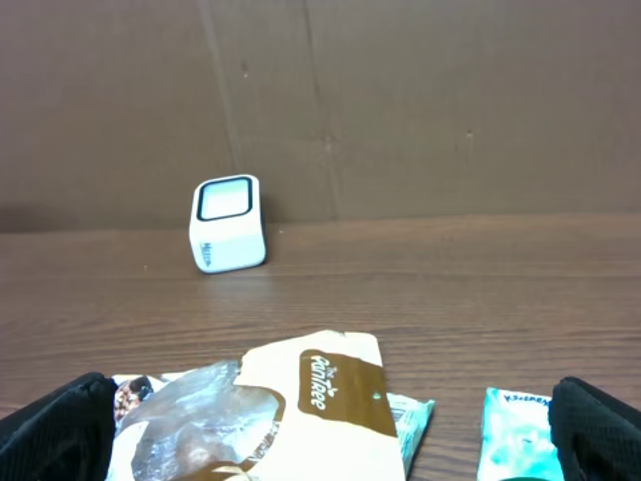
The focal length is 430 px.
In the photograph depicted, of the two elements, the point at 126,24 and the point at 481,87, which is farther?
the point at 126,24

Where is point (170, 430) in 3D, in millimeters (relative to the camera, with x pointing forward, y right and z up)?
(285, -97, -123)

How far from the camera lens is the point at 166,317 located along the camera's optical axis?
48.5cm

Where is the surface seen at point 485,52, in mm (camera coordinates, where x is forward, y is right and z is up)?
(506, 198, 225)

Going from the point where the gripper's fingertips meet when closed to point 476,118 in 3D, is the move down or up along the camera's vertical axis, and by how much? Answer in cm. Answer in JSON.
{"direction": "up", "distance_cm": 19.1}

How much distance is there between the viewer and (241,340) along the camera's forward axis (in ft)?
1.404

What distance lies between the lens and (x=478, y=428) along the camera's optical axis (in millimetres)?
293

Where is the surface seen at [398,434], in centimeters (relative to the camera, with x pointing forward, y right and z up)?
(27.7, 5.1, -12.5)

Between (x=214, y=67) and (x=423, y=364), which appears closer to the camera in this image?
(x=423, y=364)

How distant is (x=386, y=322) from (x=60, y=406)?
1.171 ft

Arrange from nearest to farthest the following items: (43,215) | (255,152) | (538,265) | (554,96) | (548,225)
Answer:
(538,265) → (554,96) → (548,225) → (255,152) → (43,215)

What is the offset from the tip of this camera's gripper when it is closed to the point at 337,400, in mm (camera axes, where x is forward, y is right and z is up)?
(186, 6, -69)

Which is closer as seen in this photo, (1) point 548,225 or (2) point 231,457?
(2) point 231,457

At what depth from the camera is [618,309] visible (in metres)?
0.376

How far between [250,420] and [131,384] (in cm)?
14.1

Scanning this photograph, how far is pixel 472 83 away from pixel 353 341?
36.4cm

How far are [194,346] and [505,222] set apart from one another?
0.417 metres

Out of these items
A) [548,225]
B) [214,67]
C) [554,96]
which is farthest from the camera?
[214,67]

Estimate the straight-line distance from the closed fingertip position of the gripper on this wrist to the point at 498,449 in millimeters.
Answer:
201

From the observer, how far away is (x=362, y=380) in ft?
1.015

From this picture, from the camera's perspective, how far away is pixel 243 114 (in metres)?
0.624

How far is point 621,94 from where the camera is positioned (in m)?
0.488

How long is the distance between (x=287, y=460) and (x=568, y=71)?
0.513m

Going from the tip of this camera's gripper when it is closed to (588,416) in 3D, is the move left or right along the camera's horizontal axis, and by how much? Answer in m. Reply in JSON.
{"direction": "right", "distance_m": 0.046}

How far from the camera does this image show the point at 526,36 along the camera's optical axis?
48.7 centimetres

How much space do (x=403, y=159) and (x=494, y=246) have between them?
17.2 centimetres

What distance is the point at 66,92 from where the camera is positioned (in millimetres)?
689
